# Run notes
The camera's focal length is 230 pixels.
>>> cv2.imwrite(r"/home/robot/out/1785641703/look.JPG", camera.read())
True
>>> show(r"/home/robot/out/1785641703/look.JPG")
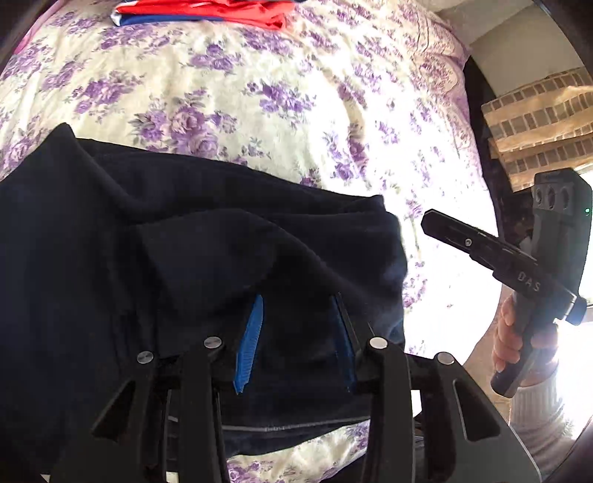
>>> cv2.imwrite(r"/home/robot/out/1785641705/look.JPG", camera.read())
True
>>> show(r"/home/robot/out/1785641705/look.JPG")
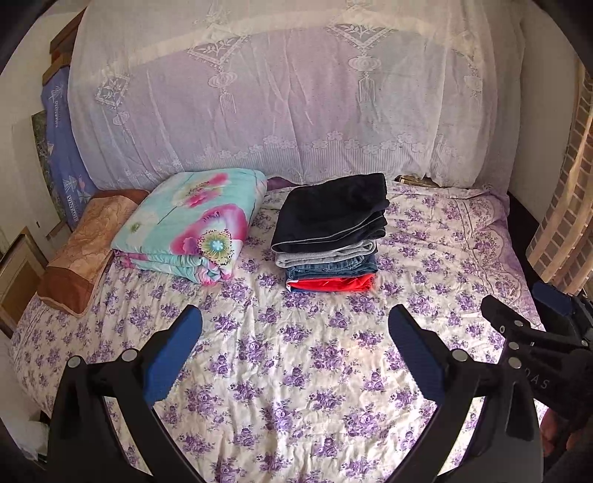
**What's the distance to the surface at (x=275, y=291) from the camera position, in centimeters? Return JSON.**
{"estimate_cm": 54.4}

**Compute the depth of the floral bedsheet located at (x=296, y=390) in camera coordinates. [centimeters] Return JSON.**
{"estimate_cm": 37.1}

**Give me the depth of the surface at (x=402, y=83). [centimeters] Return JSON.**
{"estimate_cm": 49.3}

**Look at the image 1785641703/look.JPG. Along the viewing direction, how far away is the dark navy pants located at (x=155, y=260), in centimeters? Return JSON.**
{"estimate_cm": 11.5}

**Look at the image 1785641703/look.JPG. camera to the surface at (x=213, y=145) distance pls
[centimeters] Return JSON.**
{"estimate_cm": 16.0}

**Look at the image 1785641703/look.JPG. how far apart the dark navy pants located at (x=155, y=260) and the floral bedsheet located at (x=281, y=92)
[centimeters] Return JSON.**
{"estimate_cm": 19.6}

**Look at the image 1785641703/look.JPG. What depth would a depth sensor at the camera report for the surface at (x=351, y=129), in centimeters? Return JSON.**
{"estimate_cm": 23.9}

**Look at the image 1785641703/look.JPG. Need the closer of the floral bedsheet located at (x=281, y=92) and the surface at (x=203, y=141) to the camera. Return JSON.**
{"estimate": "surface at (x=203, y=141)"}

